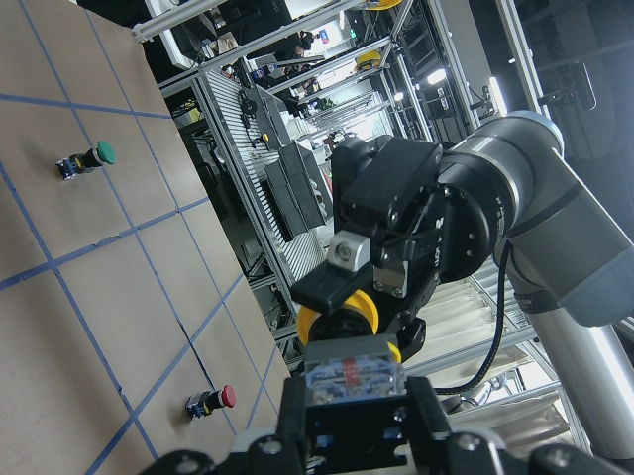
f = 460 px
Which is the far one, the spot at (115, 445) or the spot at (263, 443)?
Looks like the spot at (115, 445).
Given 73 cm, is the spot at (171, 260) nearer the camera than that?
nope
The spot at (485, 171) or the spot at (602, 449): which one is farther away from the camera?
The farther one is the spot at (602, 449).
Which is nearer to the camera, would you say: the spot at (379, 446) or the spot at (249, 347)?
The spot at (379, 446) sits closer.
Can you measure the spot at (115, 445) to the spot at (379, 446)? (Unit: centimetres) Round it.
About 57 cm, straight-line.
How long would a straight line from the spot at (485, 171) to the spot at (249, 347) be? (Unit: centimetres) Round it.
Roughly 98 cm in a straight line.
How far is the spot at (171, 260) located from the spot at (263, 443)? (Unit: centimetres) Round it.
Looks like 89 cm.
